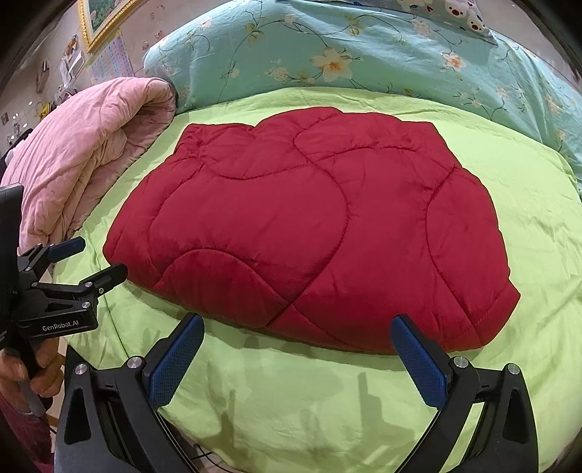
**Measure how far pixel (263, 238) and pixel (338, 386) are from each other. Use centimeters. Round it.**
~13 cm

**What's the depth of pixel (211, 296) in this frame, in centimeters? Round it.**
~18 cm

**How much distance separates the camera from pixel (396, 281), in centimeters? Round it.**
~13 cm

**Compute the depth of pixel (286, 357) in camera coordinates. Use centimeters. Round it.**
~18 cm

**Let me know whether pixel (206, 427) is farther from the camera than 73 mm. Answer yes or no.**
yes

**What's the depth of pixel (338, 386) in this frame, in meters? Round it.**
~0.15 m

